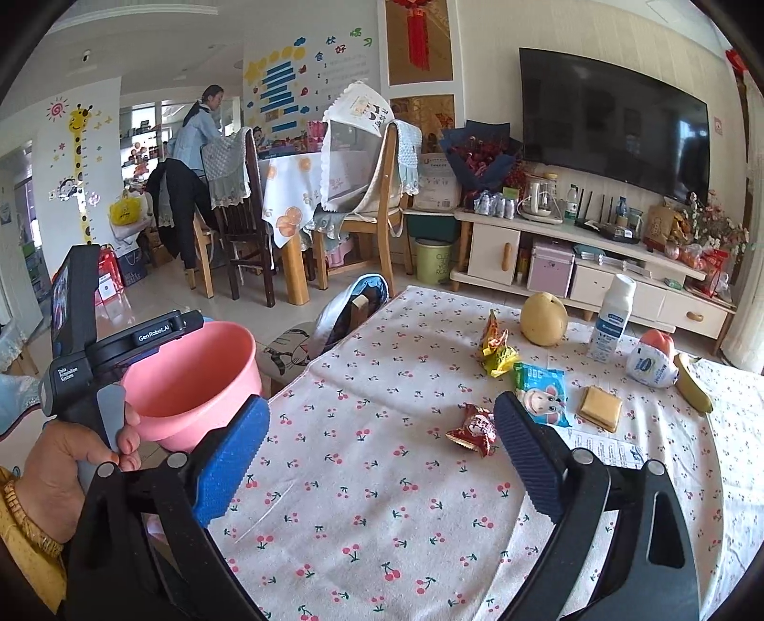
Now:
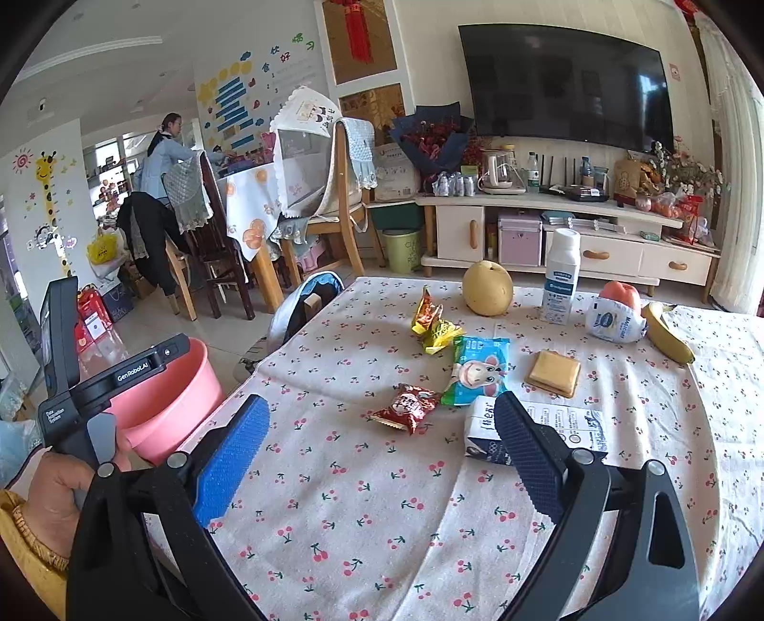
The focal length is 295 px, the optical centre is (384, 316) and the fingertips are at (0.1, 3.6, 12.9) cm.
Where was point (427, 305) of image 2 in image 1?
[495, 328]
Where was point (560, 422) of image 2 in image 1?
[613, 454]
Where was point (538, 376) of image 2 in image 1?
[589, 410]
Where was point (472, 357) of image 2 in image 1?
[534, 385]
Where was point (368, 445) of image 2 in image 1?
[439, 464]
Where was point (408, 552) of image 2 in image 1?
[479, 569]
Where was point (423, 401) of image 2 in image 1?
[492, 423]
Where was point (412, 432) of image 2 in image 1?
[486, 453]
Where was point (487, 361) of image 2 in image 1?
[547, 391]
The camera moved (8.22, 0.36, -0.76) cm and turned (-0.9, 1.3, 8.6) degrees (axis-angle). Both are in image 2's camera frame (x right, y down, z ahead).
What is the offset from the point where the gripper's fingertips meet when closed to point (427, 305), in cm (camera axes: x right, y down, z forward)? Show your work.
Match in image 1: (495, 328)
Lens distortion: too large to triangulate
Depth ≈ 37.7 cm
Right of the camera = (x - centre x) × depth / focal length = (427 - 384) × 37.7 / 295 = 5.5 cm
Down from the camera = (y - centre y) × depth / focal length = (305 - 316) × 37.7 / 295 = -1.4 cm
From the fingertips = (right, down, depth) - fingertips = (5.5, -1.4, 37.7) - (0.1, 3.6, 12.9) = (5.4, -5.0, 24.8) cm
If I closed now, would that point be between the fingertips? no
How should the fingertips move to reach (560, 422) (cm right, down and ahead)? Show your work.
Match in image 1: (613, 454)
Lens distortion: too large to triangulate
Depth ≈ 21.3 cm
Right of the camera ≈ 15.5 cm
Down from the camera ≈ 9.4 cm
From the fingertips = (right, down, depth) - fingertips = (15.5, 9.4, 21.3) - (0.1, 3.6, 12.9) = (15.4, 5.8, 8.4) cm
If I closed now, would that point be between the fingertips? no
